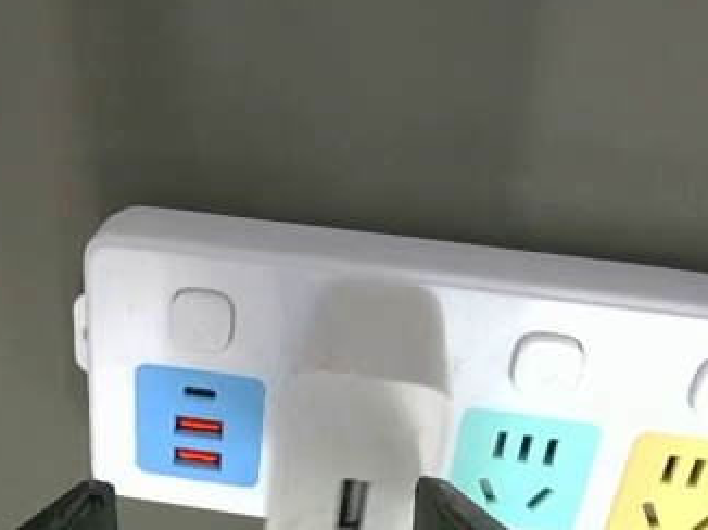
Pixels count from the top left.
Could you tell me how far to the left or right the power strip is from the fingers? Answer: 10 centimetres right
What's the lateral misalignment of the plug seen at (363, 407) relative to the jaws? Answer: 2 centimetres right
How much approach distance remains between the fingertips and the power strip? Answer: around 4 centimetres
